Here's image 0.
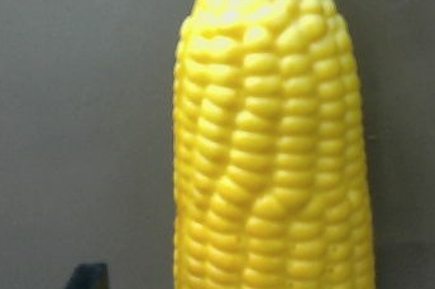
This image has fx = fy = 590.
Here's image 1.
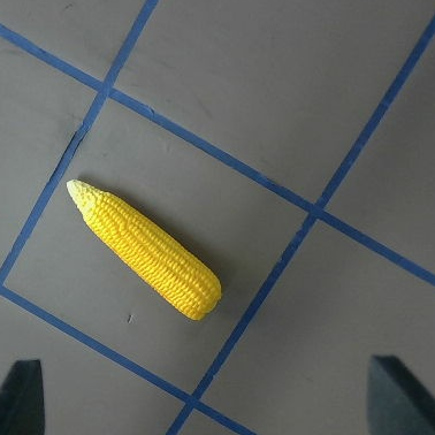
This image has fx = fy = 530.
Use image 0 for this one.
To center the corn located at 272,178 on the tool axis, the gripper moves 0.5 cm left and 4.0 cm up.
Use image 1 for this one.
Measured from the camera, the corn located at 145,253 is 49.6 cm away.
